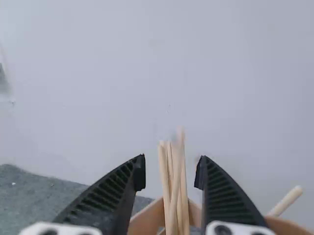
Query: depth from camera for the spot at (128, 14)
Result: Looks like 35.4 cm.
Query: Which would the camera see as farther away: the spot at (287, 44) or the spot at (89, 107)?
Result: The spot at (89, 107) is further away.
Query: How far from the camera would you say the spot at (303, 183) is?
Result: Estimated at 35.4 cm.
Query: For the log: distance between the spot at (128, 14) and the spot at (287, 44)?
Result: About 23.9 cm, straight-line.
Query: Depth estimate for the spot at (204, 53), please.
Result: 33.7 cm from the camera.
Query: I want to know how far the spot at (189, 71) is from the camera.
Result: Its depth is about 35.4 cm.
Query: Guess how far the spot at (280, 115) is from the lens.
Result: I'd estimate 33.1 cm.
